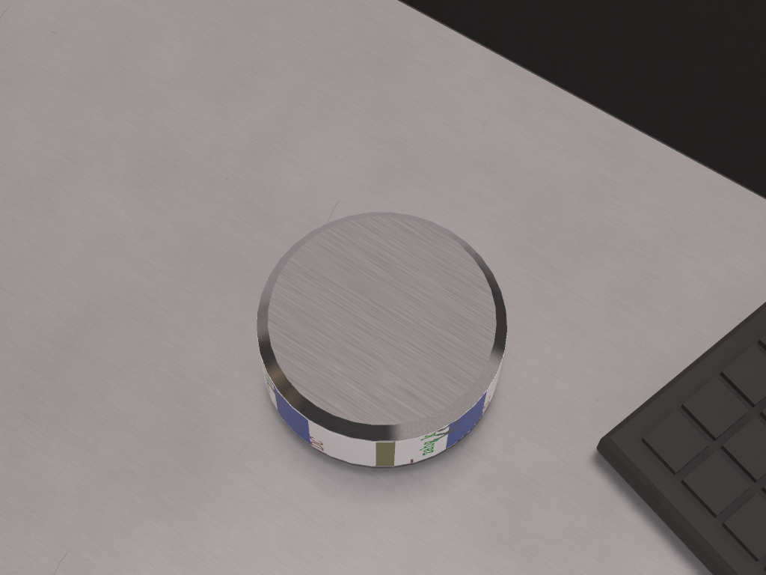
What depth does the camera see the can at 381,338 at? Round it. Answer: roughly 18 inches
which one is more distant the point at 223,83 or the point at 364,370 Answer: the point at 223,83
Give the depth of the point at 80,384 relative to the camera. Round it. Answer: roughly 19 inches
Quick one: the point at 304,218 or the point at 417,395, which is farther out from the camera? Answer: the point at 304,218
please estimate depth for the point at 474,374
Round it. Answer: roughly 18 inches
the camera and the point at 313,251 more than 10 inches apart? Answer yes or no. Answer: yes
